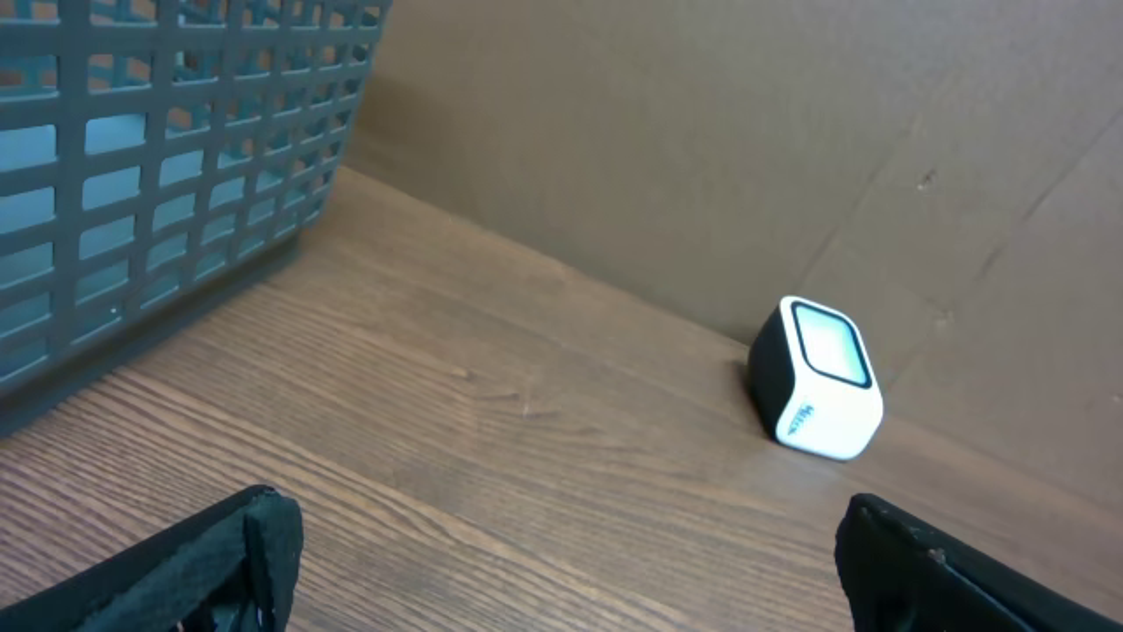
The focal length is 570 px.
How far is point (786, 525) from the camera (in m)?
0.40
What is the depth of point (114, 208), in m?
0.23
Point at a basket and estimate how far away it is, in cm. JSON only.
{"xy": [181, 99], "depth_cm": 23.0}
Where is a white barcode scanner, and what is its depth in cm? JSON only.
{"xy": [813, 383], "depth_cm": 46.4}
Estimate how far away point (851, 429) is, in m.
0.48
